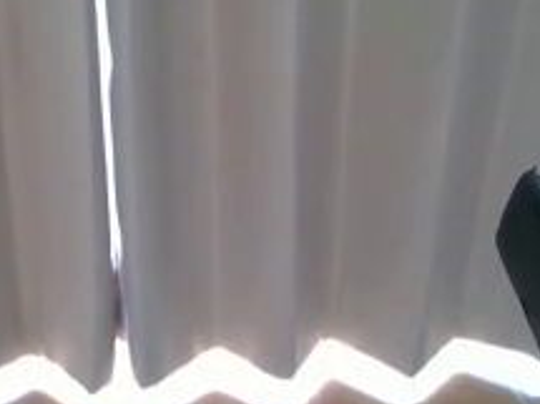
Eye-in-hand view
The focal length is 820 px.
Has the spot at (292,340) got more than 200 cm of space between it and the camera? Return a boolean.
False

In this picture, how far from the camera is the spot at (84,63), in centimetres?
The spot at (84,63) sits about 88.3 cm away.

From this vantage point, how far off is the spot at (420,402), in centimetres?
Its depth is about 114.2 cm.

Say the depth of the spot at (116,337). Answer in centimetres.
Roughly 109.7 cm from the viewpoint.

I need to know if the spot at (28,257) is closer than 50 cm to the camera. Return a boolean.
False

